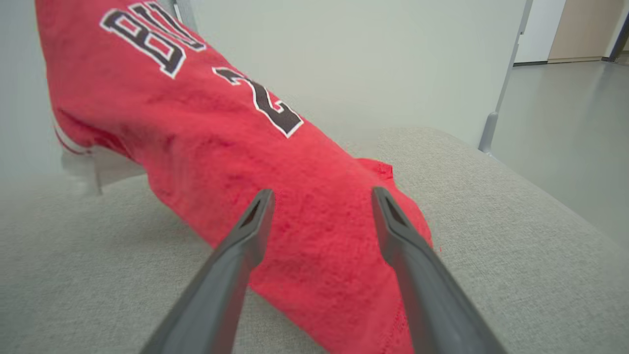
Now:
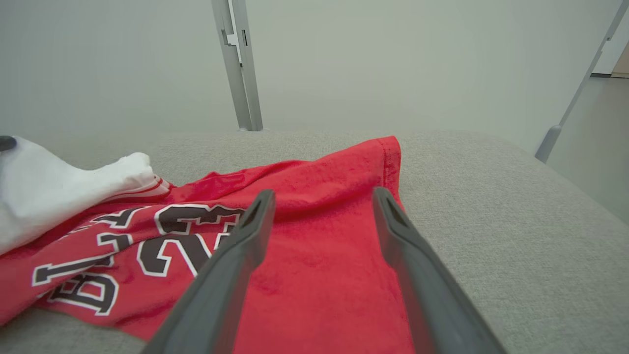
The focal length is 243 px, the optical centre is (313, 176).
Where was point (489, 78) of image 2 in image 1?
[426, 79]
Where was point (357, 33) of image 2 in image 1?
[305, 51]
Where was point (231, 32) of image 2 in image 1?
hidden
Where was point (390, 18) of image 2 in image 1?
[331, 36]
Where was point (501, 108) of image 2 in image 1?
[442, 103]
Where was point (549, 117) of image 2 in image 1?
[485, 105]
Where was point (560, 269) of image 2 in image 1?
[466, 219]
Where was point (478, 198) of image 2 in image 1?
[406, 176]
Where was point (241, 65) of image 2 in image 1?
hidden
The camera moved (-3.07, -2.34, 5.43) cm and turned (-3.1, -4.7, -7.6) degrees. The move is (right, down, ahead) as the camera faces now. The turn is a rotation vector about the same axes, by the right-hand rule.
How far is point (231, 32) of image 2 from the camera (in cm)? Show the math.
Same point in image 1: hidden, so can't triangulate
Depth ≈ 61.3 cm
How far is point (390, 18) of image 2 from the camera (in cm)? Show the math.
Same point in image 1: (331, 36)
Lens distortion: small
With the camera's turn undone = (331, 36) rotated by (3.1, 4.7, 7.6) degrees = (372, 21)
Shift in x = 372 − 390 = -18 px
Pixels from centre = 372 − 313 = 59 px
Depth = (focal length × move right − pixels from centre × move ahead) / shift = (243 × (-3.07) − 59 × 5.43) / (-18) = (-746.01 − 320.37) / (-18) = -1066.38 / (-18) = 59.2 cm
